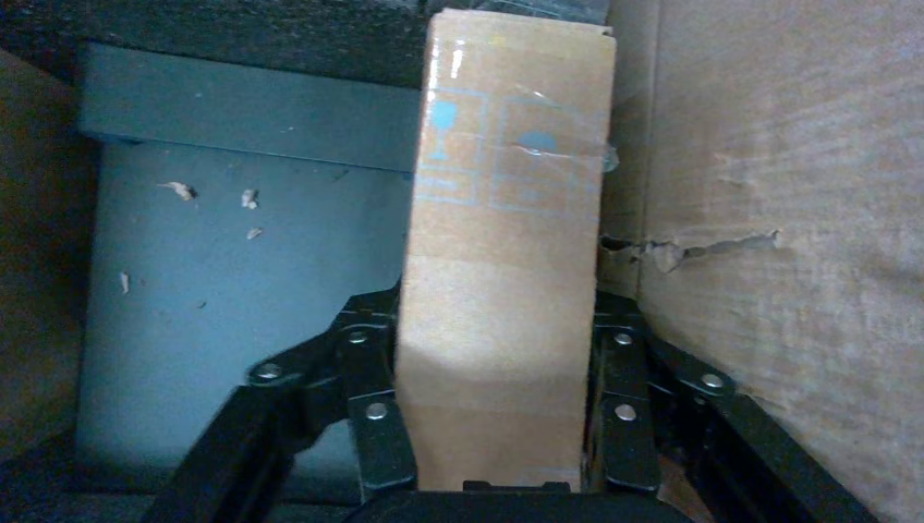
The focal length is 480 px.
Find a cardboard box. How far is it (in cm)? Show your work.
Location: (498, 282)
Endpoints: (407, 246), (595, 262)
Size in the image = √((595 − 407)² + (262 − 246)²) = 189 px
Real size ≈ 4.6 cm
Distance = focal length × real size ÷ size in the image = 480 × 4.6 ÷ 189 = 11.7 cm
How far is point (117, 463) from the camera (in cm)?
25.2
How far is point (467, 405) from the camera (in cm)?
11.4
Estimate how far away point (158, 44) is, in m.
0.213
